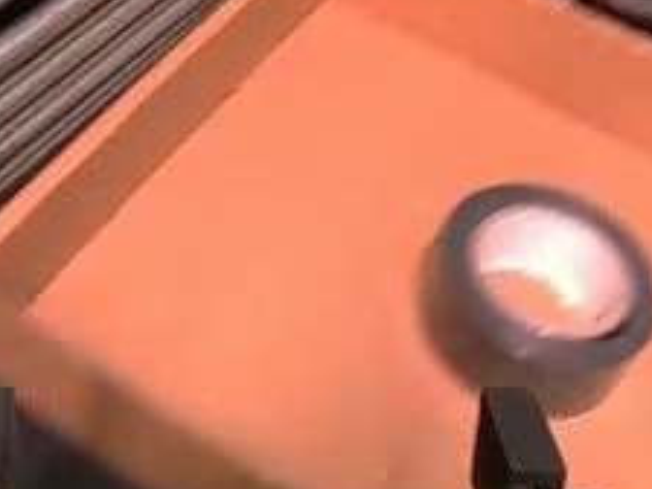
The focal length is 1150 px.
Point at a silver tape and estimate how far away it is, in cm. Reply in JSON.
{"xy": [542, 295], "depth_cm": 32.5}
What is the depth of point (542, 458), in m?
0.17
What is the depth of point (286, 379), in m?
0.30
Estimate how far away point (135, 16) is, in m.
0.31
